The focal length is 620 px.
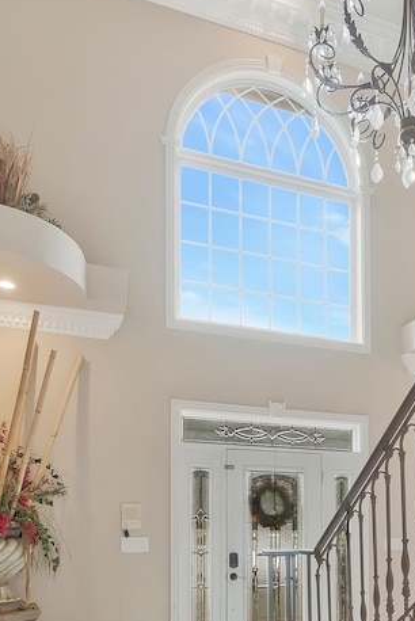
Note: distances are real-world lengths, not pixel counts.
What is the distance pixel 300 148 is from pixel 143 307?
8.63 feet

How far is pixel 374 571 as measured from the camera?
2.58 meters

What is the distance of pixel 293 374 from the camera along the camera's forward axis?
6093 millimetres

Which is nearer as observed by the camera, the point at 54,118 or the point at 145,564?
the point at 145,564

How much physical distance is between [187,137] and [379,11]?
2555 millimetres

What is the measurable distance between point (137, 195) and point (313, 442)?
287cm

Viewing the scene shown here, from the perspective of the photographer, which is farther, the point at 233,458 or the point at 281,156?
the point at 281,156

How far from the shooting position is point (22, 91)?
6153 mm

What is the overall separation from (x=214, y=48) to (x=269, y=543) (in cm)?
493

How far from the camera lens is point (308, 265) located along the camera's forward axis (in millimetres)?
6734

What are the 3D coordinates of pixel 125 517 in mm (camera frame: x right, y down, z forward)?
(-718, 1799, 5297)

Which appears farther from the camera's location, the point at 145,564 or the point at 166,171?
the point at 166,171

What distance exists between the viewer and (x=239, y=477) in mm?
5735

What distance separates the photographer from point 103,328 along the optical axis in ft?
18.5

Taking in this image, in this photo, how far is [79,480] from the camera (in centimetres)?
530

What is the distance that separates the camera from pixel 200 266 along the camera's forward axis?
639 cm

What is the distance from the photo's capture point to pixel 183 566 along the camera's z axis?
531 centimetres

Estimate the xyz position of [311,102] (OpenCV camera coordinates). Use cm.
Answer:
(108, -204, 674)

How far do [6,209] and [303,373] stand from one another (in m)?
2.98

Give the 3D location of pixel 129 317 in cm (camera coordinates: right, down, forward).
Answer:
(-68, 10, 581)

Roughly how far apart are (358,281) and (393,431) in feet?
14.4
